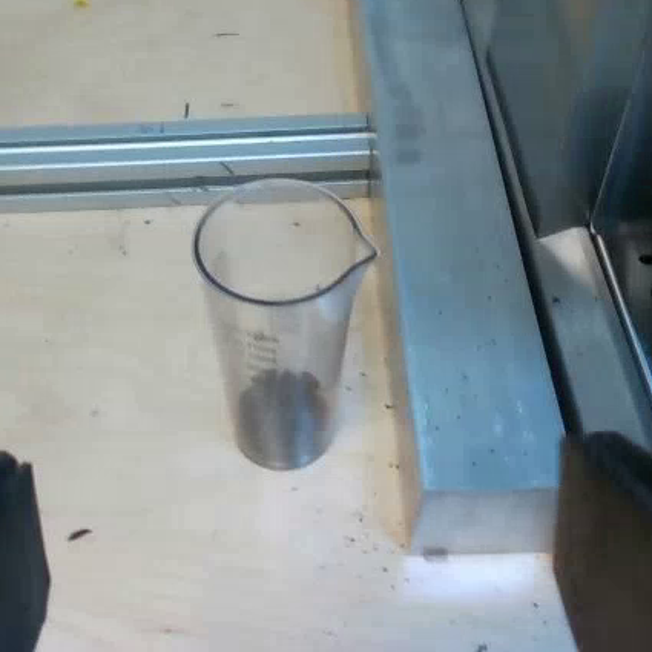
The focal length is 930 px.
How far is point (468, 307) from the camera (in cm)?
34.6
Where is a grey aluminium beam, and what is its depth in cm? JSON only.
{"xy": [143, 164], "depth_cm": 43.2}
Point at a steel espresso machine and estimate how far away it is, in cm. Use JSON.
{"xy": [609, 23], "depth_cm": 30.0}
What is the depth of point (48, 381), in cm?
39.2
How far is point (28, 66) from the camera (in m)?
0.519
